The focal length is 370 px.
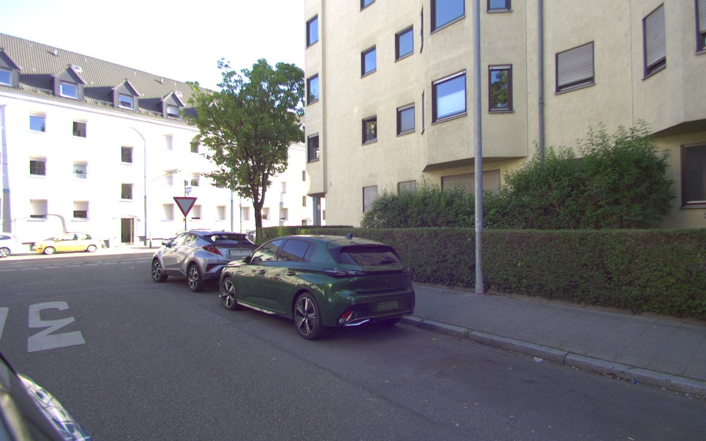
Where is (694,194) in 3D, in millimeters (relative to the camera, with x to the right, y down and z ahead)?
(7007, -525, 7731)

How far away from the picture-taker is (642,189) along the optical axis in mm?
6722

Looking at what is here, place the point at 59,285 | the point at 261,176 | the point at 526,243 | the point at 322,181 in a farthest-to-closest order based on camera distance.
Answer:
the point at 261,176, the point at 322,181, the point at 59,285, the point at 526,243

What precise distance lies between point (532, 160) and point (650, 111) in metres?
2.68

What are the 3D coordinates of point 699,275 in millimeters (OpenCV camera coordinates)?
(4860, 750, 5300)

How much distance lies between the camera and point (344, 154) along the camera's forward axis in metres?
16.1

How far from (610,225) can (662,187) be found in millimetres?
1150

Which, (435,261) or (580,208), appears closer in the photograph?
(580,208)

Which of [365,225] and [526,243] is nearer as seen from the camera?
[526,243]

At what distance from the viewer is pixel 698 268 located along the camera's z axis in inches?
207

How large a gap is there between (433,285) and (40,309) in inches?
319

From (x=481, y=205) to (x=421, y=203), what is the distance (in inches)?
112

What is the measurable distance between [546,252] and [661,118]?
12.7 feet

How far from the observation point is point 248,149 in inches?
736

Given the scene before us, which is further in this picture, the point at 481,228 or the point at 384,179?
the point at 384,179

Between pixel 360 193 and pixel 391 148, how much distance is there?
2.29m

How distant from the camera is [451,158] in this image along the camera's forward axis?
427 inches

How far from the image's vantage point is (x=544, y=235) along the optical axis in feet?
22.4

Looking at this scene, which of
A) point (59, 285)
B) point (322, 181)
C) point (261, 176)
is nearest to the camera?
point (59, 285)

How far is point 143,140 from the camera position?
1254 inches

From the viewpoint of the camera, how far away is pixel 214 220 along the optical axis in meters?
36.4

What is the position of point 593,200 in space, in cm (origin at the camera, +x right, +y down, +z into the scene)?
(458, -37, 716)

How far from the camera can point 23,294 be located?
29.1 feet
